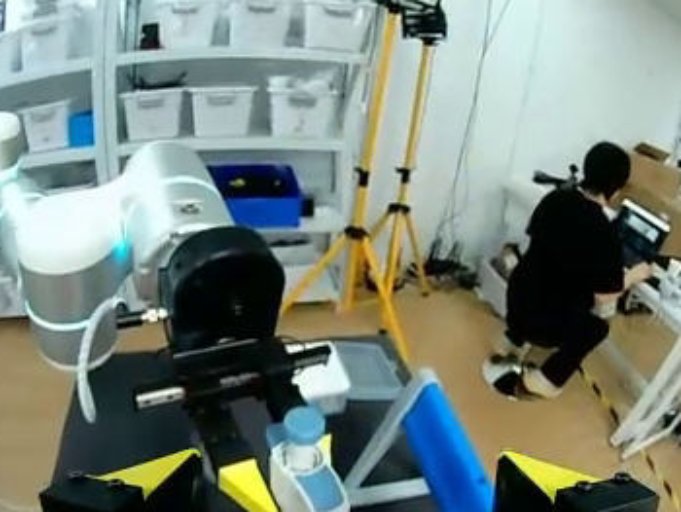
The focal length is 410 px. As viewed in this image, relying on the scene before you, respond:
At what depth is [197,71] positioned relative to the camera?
1.921 meters

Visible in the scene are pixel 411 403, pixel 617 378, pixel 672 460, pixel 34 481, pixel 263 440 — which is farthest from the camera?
pixel 617 378

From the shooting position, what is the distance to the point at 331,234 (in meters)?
2.448

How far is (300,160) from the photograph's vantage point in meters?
2.392

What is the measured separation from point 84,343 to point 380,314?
6.915ft

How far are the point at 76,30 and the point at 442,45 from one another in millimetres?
2001

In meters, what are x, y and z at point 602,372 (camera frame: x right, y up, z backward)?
(1.558, -0.644, -2.010)

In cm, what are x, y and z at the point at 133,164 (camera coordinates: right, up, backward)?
(-21.4, 10.1, -38.3)

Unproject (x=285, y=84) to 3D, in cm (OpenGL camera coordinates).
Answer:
(-23.8, 74.3, -165.8)

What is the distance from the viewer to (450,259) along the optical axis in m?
2.923

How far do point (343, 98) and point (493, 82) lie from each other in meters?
1.039

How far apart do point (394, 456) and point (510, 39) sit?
2.628m

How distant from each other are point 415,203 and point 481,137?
0.645 metres

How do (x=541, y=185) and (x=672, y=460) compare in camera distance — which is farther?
(x=541, y=185)

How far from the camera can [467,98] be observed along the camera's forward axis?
2.405m

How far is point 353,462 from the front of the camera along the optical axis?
608 millimetres

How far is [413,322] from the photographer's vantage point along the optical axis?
2356 mm

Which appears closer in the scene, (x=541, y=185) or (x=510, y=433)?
(x=510, y=433)

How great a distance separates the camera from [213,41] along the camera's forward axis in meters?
1.673

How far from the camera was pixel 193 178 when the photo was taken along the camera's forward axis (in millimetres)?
361

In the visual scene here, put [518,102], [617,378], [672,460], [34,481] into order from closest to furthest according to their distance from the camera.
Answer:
[34,481]
[672,460]
[617,378]
[518,102]

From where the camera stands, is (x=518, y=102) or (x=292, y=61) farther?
(x=518, y=102)

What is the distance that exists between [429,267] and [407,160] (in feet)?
3.248
